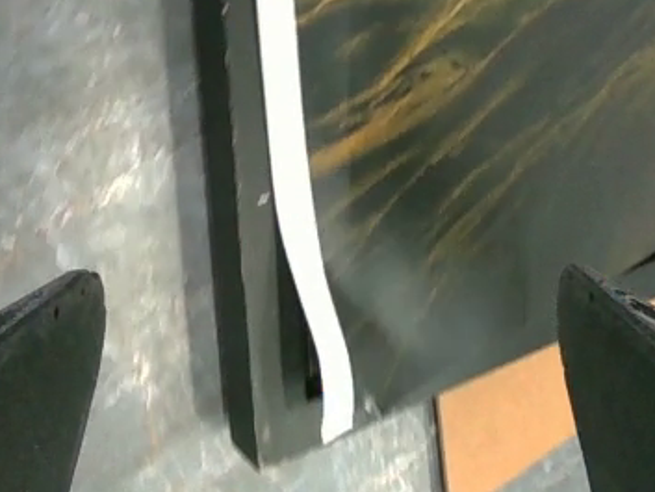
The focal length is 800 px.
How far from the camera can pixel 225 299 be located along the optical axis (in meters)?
0.261

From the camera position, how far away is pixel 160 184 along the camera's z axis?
248 mm

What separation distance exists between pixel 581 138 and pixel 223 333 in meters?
0.177

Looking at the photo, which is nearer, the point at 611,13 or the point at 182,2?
the point at 182,2

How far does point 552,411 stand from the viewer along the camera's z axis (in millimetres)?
398

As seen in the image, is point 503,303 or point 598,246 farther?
point 598,246

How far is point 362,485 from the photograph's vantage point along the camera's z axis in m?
0.341

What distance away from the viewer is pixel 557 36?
31.8 cm

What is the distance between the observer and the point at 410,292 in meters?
0.292

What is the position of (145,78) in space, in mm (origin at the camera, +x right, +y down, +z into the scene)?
(-54, -49, 235)

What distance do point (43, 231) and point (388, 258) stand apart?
0.376 ft

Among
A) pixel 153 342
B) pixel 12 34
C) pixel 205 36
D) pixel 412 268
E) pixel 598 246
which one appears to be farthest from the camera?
pixel 598 246

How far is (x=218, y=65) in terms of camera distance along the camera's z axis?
9.06 inches

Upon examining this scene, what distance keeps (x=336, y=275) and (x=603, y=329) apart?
0.149 m

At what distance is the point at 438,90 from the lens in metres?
0.280

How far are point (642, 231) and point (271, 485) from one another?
208 millimetres

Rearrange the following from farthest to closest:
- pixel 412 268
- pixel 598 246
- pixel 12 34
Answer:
pixel 598 246
pixel 412 268
pixel 12 34

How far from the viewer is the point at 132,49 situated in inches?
9.03

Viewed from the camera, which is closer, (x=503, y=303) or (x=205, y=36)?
(x=205, y=36)

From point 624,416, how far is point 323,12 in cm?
16.4

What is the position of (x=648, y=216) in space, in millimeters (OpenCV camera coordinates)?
(154, -15, 381)

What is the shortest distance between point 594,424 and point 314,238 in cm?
13.7

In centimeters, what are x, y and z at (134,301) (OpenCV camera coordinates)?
(-6.0, 1.7, 25.5)
